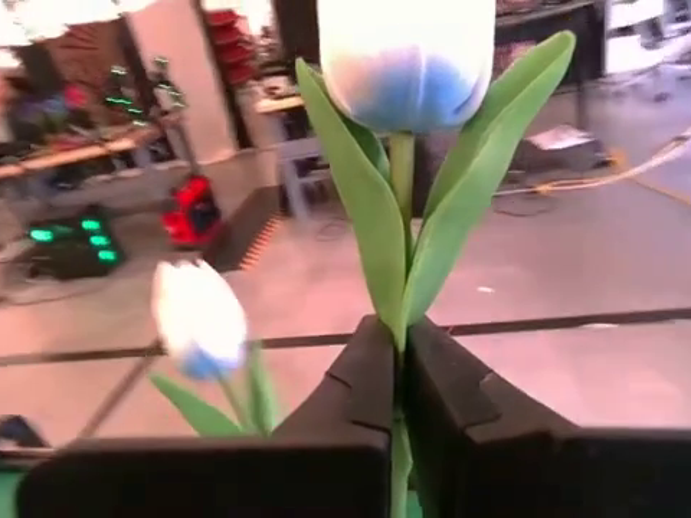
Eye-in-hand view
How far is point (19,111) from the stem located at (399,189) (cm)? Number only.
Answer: 377.9
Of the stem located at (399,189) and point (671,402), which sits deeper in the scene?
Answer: point (671,402)
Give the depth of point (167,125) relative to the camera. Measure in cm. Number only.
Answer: 329.7
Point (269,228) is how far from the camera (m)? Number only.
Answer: 3.248
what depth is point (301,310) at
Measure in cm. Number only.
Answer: 229.6
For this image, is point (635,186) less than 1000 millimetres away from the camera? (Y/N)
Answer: N
